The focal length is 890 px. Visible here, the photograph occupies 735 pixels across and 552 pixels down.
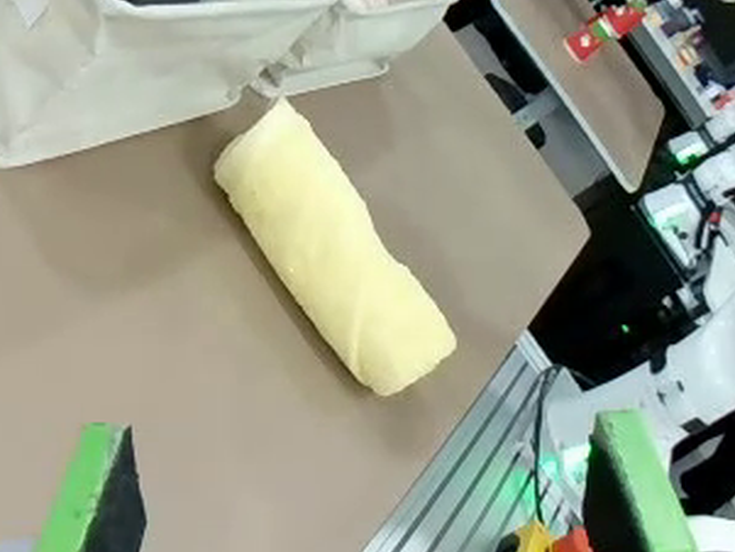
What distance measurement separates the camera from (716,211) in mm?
2219

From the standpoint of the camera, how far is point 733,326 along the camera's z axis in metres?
1.01

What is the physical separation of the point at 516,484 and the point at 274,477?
56.5 centimetres

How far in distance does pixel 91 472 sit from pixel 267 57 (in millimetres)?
580

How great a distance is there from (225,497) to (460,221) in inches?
19.30

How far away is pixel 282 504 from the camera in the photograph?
1.711 feet

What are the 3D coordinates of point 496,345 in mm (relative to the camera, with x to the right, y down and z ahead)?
(123, 67, 837)

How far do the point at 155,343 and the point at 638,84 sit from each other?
2818 mm

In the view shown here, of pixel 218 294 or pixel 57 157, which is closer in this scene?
pixel 57 157

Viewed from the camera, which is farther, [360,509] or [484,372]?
[484,372]

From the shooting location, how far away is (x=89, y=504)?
11.9 cm

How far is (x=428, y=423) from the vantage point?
2.229 ft

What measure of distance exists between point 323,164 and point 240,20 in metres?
0.12

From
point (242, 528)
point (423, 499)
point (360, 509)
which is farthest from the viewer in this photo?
point (423, 499)

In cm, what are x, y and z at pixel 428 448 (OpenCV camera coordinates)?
(4.6, 13.1, 66.2)

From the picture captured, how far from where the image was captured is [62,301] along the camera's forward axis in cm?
47.4

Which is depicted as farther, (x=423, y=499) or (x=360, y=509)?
(x=423, y=499)

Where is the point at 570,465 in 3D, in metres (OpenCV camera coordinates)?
(0.257, 0.242, 1.090)

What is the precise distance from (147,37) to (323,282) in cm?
21.5

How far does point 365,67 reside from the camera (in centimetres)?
89.1

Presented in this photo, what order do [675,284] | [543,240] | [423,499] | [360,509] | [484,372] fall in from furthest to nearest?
[675,284], [543,240], [423,499], [484,372], [360,509]

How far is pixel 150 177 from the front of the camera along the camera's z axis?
583 millimetres

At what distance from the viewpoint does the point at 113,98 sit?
1.684ft
